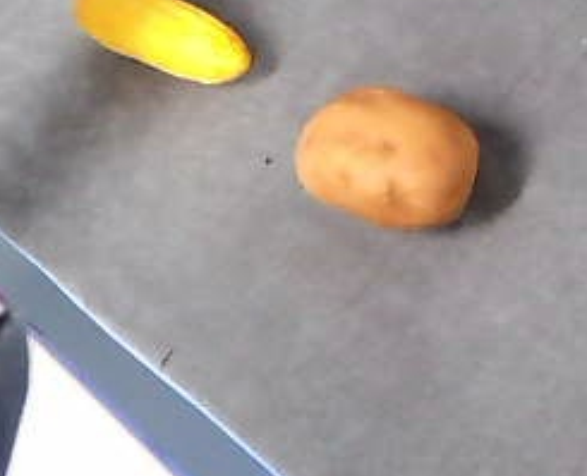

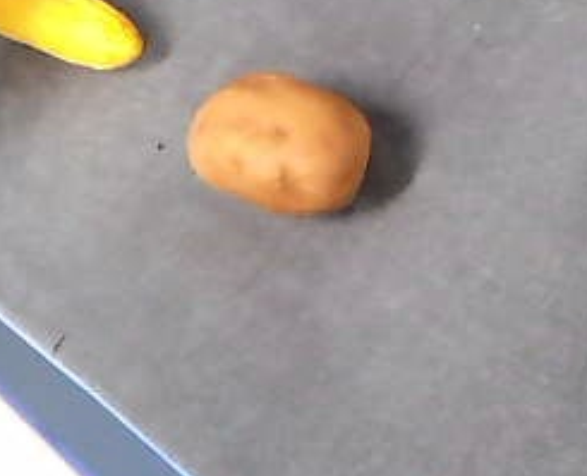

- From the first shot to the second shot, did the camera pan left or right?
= right
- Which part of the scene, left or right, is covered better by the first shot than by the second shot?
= left
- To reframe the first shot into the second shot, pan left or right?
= right
